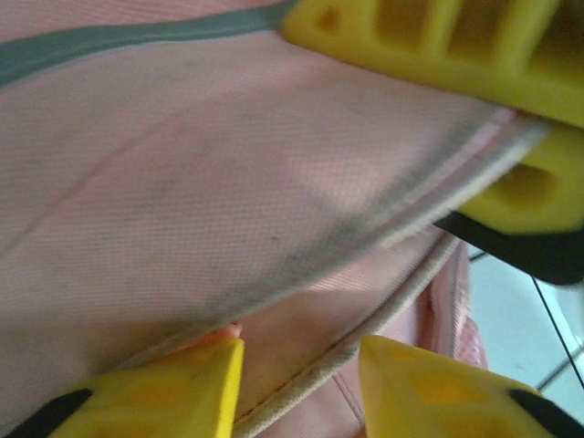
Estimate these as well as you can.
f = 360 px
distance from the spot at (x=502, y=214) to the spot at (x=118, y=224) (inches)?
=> The actual distance between the spot at (x=502, y=214) and the spot at (x=118, y=224) is close to 2.7 in.
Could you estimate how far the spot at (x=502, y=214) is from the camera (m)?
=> The camera sees the spot at (x=502, y=214) at a depth of 0.061 m.
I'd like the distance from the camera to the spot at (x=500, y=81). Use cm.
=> The range from the camera to the spot at (x=500, y=81) is 4.8 cm.
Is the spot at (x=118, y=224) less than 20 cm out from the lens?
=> yep
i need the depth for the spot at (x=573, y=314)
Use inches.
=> The estimated depth of the spot at (x=573, y=314) from the camera is 11.8 in.
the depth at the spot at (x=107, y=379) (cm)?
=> The z-distance from the camera to the spot at (x=107, y=379) is 6.7 cm.
